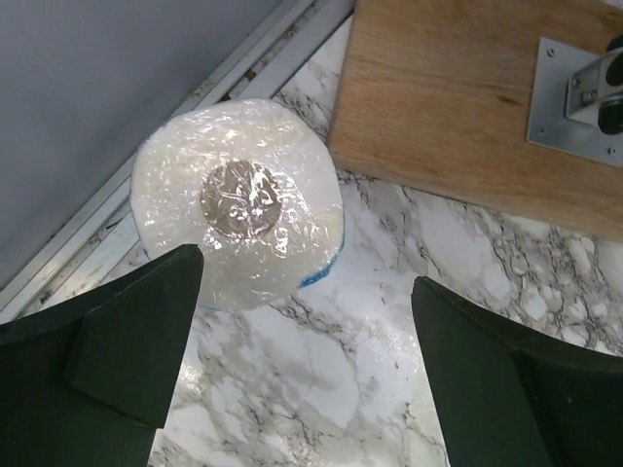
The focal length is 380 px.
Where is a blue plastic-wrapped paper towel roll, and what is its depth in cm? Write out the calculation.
Location: (235, 179)
Endpoints: (139, 234), (336, 176)
Apparent size = √((336 − 139)² + (234 − 176)²) = 205 px
Real size ≈ 9.9 cm
Distance from the camera = focal length × real size ÷ apparent size = 380 × 9.9 ÷ 205 = 18.4 cm
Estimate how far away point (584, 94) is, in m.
0.323
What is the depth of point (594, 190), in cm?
34.4
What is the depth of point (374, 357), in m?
0.309
